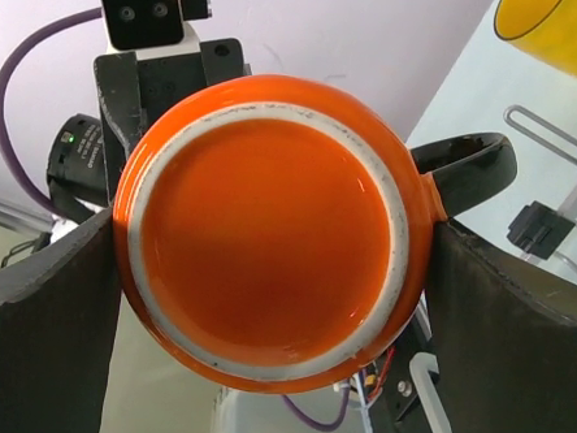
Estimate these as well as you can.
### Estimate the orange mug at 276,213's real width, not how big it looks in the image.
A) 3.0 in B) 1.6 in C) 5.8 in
A

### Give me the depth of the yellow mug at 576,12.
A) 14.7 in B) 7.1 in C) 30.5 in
A

